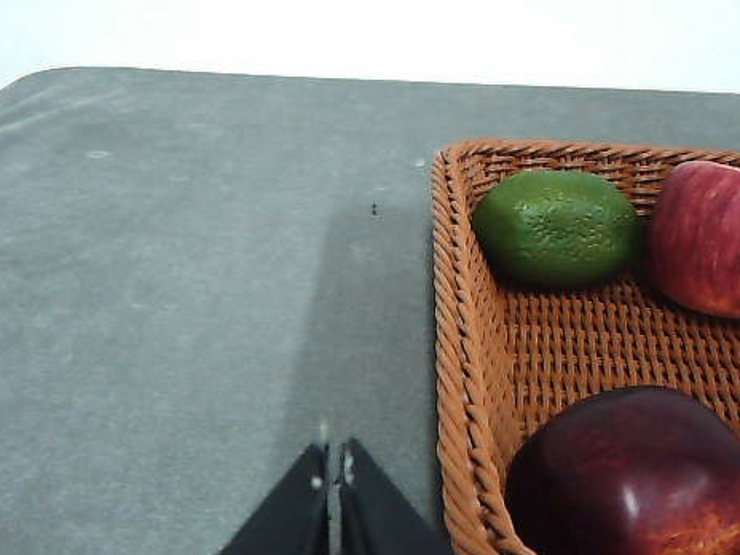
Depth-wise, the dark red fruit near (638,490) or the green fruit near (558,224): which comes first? dark red fruit
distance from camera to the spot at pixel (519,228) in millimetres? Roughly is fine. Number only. 347
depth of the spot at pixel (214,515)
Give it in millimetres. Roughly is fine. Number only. 259
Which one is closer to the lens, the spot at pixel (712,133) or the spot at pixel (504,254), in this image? spot at pixel (504,254)
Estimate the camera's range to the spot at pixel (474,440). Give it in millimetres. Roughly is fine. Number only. 205
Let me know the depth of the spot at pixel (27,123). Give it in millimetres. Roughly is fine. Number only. 596
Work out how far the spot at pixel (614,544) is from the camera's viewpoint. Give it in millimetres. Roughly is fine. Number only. 190
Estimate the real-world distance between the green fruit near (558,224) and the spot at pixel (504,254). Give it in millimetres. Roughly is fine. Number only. 29
